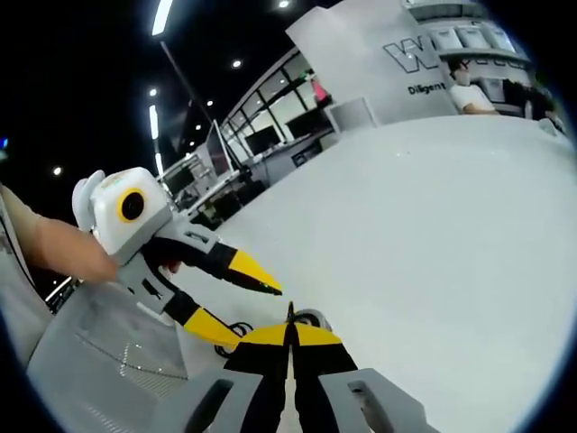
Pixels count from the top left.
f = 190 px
What's the distance from my viewpoint to the wheel located at 315,317 (mm)? Roughly is fine. Reply in plain English.
From where the picture was taken, the wheel located at 315,317 is about 141 mm away.
How far is point 169,307 from where the picture was taken (mm)? Roughly is fine. Reply in plain English.
The picture puts point 169,307 at a depth of 116 mm.
I'd like to know the distance between the wheel located at 315,317 and point 345,305. Use mm. Roughly is fine. Reply in plain English.
The distance separating the wheel located at 315,317 and point 345,305 is roughly 37 mm.
In this picture, how far from the camera is point 345,305 (mm)? Roughly is fine. Reply in plain English.
The z-distance from the camera to point 345,305 is 160 mm.
Tell which is farther away: point 355,128 or point 407,300. Reply in plain English.
Of point 355,128 and point 407,300, the more distant from the viewpoint is point 355,128.
Please report how much more distance separates the camera from point 387,84 than from point 358,258. Use mm. Roughly is fine. Reply in plain English.
In this image, point 387,84 is behind point 358,258 by roughly 1360 mm.
How far back from the lens is point 362,267 (mm)? Roughly is fine. Reply in plain English.
Seen from the camera, point 362,267 lies at a depth of 188 mm.
